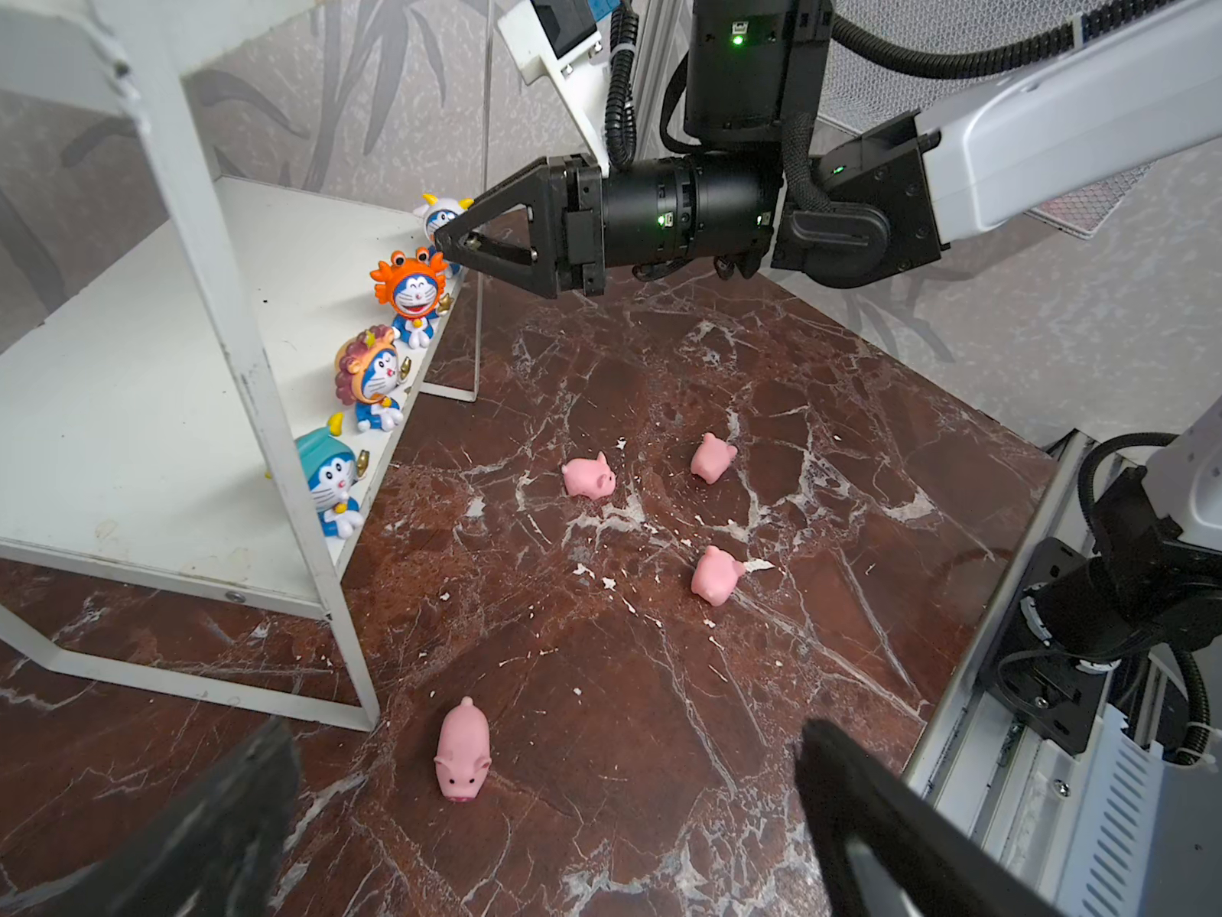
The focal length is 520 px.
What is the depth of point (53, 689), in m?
0.314
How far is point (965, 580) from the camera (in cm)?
46.2
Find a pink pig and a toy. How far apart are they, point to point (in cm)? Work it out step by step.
Pink pig: pixel (462, 762), depth ~ 29.8 cm
Toy: pixel (411, 278), depth ~ 27.5 cm
Offset in the image plane ~ 25.6 cm
Depth offset = 29.8 - 27.5 = 2.3 cm
Total distance = sqrt(offset in the image plane**2 + depth offset**2) = sqrt(25.6**2 + 2.3**2) = 25.7 cm
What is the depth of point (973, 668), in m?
0.409
